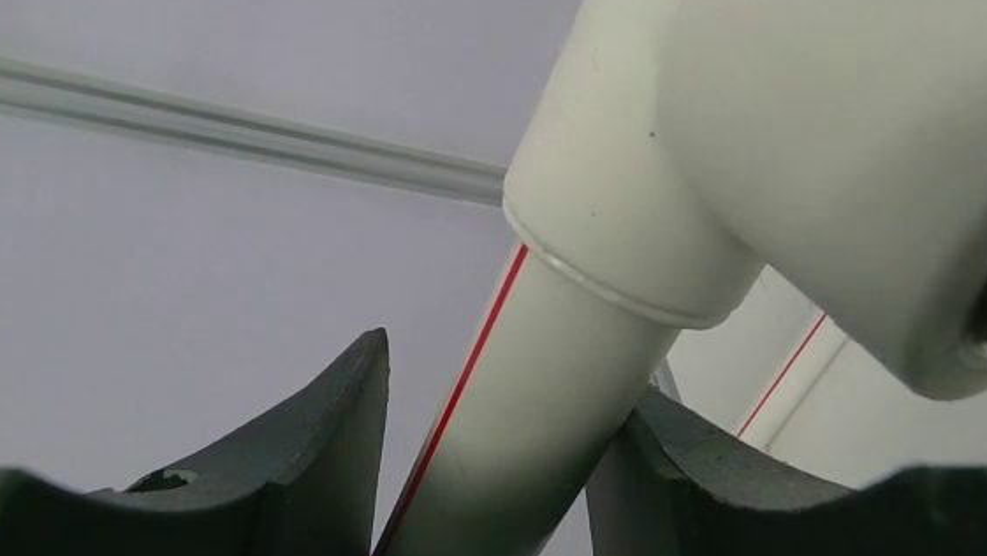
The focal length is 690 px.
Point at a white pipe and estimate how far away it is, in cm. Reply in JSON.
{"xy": [563, 363], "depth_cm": 8.9}
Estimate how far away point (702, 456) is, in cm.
8.4
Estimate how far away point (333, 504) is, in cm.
9.5
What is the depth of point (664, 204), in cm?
7.7
